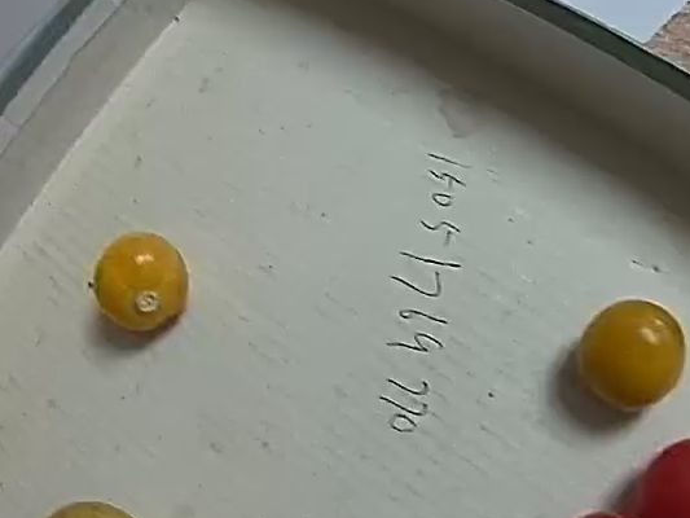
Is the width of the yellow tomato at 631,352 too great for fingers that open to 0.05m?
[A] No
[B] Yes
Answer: A
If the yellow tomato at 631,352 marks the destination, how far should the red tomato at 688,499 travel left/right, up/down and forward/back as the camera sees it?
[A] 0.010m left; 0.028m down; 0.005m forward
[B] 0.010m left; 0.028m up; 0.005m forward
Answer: B
